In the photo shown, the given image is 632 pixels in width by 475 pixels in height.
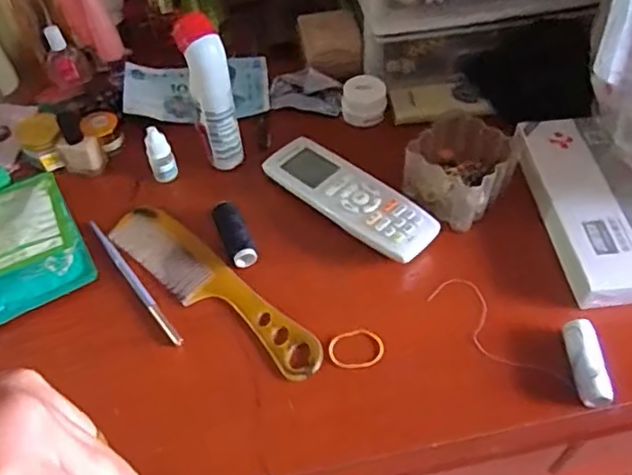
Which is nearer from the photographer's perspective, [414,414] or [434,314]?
[414,414]

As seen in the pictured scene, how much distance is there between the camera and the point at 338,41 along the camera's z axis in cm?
58.5

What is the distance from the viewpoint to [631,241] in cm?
44.1

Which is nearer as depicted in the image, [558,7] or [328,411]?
[328,411]

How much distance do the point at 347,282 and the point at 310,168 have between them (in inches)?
4.56

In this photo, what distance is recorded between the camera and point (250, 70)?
0.596 metres

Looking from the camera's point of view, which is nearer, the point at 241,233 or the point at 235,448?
the point at 235,448

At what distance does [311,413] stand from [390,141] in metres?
0.276

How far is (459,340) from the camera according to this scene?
423 mm

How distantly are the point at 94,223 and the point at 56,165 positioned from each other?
0.077m

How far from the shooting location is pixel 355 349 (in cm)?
42.1

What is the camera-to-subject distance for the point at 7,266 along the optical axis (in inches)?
18.30

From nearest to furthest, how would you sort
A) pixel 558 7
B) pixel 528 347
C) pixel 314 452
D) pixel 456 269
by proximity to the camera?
pixel 314 452 → pixel 528 347 → pixel 456 269 → pixel 558 7

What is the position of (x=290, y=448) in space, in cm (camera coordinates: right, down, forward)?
(-1.6, 13.5, 37.6)

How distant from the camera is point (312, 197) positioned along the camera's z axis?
1.585 feet

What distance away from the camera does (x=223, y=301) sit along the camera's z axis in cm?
44.9

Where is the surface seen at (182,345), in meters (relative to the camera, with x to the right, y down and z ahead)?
(-0.095, 0.077, 0.424)

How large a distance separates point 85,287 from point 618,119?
0.451 m

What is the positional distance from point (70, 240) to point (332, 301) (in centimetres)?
21.7

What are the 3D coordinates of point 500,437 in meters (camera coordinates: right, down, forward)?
(0.120, 0.130, 0.383)

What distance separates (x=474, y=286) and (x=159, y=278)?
242 millimetres

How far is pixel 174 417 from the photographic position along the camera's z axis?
1.268ft

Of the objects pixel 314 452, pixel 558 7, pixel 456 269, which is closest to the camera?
pixel 314 452
